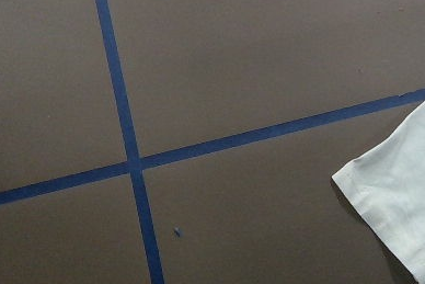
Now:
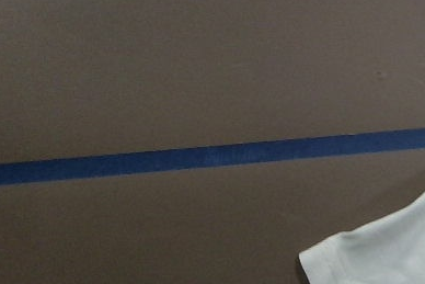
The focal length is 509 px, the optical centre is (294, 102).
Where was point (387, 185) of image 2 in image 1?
[373, 131]
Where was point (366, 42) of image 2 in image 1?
[348, 53]
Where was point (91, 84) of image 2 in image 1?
[199, 101]
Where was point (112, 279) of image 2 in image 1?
[230, 206]
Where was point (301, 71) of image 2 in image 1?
[315, 75]
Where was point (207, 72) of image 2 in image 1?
[262, 84]
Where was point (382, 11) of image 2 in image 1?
[354, 35]
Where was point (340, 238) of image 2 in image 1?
[353, 162]
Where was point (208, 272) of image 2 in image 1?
[283, 194]
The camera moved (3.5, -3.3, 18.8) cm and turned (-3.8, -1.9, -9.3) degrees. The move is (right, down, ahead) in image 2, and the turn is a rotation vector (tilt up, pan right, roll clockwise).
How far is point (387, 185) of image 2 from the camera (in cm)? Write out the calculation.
In image 1: (373, 131)
Lens distortion: small
Without the rotation = (373, 131) rotated by (3.8, 1.9, 9.3) degrees = (387, 111)
Parallax in y = 111 - 185 = -74 px
Pixels from centre = 111 - 102 = 9 px
Depth = (focal length * move down - pixels from centre * move ahead) / parallax = (509 * (-3.3) - 9 * 18.8) / (-74) = (-1679.7 - 169.2) / (-74) = -1848.9 / (-74) = 25.0 cm
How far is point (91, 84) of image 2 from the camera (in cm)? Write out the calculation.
In image 1: (199, 101)
Lens distortion: small
Without the rotation = (199, 101) rotated by (3.8, 1.9, 9.3) degrees = (220, 53)
Parallax in x = 220 - 91 = 129 px
Pixels from centre = 220 - 294 = -74 px
Depth = (focal length * move right - pixels from centre * move ahead) / parallax = (509 * 3.5 - (-74) * 18.8) / 129 = (1781.5 - (-1391.2)) / 129 = 3172.7 / 129 = 24.6 cm
